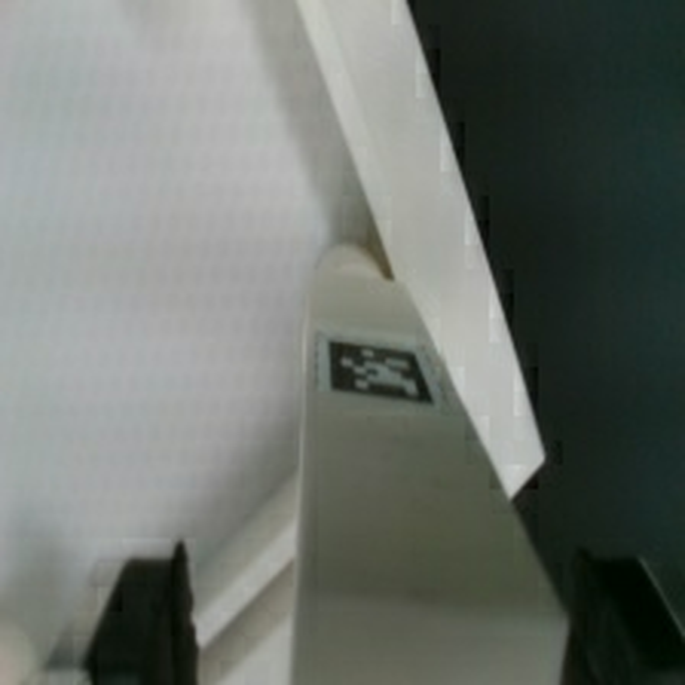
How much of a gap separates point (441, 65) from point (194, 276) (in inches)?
3.88

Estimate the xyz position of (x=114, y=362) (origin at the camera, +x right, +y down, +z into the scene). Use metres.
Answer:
(-0.086, 0.005, 0.179)

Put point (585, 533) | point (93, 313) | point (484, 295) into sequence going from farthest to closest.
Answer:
point (585, 533), point (93, 313), point (484, 295)

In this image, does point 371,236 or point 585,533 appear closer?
point 371,236

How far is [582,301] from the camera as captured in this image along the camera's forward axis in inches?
7.38

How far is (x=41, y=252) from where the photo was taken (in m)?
0.172

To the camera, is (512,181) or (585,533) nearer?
(512,181)

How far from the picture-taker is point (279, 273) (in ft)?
0.581

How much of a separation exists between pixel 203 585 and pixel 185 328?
5.4 centimetres

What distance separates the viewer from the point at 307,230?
0.175 metres

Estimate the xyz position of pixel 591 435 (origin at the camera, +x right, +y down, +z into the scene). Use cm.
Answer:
(9.9, 2.2, 19.6)

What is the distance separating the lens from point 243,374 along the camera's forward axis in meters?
0.182

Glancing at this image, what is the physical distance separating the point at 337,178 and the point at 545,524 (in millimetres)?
117

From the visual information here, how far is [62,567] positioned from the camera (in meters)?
0.189

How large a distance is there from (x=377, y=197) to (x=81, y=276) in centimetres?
10.8

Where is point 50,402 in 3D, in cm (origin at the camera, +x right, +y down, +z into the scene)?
(-11.0, 1.4, 18.0)

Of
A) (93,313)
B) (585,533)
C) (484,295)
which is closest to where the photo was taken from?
(484,295)

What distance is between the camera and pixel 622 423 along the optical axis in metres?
0.196

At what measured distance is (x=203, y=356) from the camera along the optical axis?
18.0cm

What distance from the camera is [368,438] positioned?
81mm

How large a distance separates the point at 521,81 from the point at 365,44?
0.218 ft

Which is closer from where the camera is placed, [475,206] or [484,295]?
[484,295]

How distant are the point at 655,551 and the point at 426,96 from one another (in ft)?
0.507
